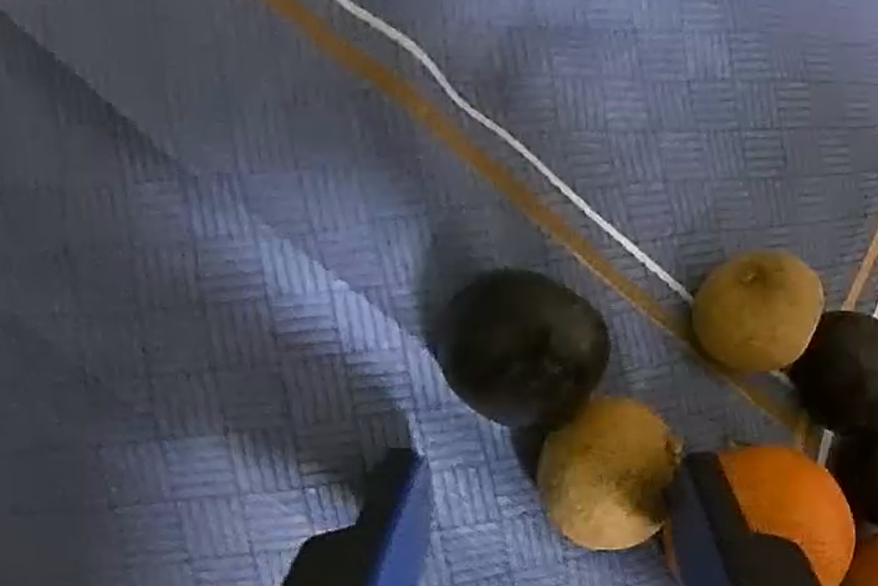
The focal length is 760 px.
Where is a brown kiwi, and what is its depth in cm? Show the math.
Position in the image: (602, 472)
Opposite edges: (585, 547), (625, 398)
Span in the image = √((625 − 585)² + (547 − 398)²) = 154 px
Actual span ≈ 2.6 cm
Depth = focal length × actual span ÷ span in the image = 760 × 2.6 ÷ 154 = 12.8 cm
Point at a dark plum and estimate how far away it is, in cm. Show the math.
Position in the image: (526, 346)
Opposite edges: (447, 299), (592, 395)
Span in the image = √((592 − 447)² + (395 − 299)²) = 174 px
Actual span ≈ 2.8 cm
Depth = focal length × actual span ÷ span in the image = 760 × 2.8 ÷ 174 = 12.2 cm
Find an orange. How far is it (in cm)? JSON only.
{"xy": [791, 509], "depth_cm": 12.4}
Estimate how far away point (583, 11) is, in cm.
14.8
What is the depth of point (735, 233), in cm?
15.7
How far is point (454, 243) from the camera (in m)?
0.133
